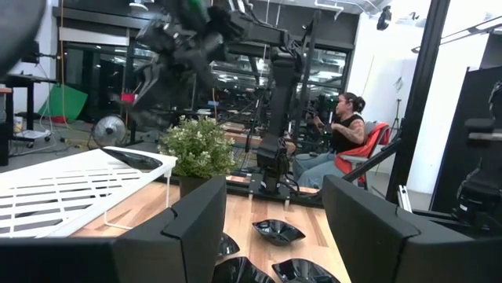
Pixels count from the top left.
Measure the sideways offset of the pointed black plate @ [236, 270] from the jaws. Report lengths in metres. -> From here, 0.036 metres left.
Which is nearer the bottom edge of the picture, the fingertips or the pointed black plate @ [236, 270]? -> The pointed black plate @ [236, 270] is nearer the bottom of the picture than the fingertips.
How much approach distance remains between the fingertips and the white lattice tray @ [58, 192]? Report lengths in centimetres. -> 15.8 centimetres ahead.
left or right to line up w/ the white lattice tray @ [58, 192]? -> left
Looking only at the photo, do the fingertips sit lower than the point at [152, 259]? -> No.
